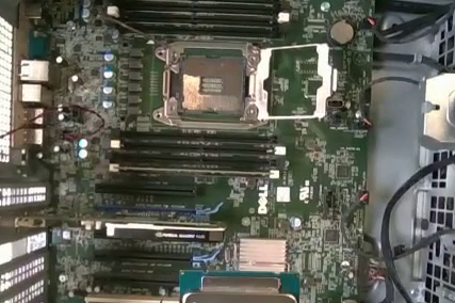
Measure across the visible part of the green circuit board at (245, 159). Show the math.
True span ≈ 29.1 cm
Endpoints: (45, 158), (366, 161)
Apparent span = √((366 - 45)² + (161 - 158)²) = 321 px
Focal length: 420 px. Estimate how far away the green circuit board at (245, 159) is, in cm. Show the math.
Depth = focal length × true span / apparent span = 420 × 29.1 / 321 = 38.1 cm
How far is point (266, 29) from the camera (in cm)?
37.3
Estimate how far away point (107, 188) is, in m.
0.377
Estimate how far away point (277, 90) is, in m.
0.378
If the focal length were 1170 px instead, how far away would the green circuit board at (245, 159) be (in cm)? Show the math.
Depth = focal length × true span / apparent span = 1170 × 29.1 / 321 = 106.1 cm
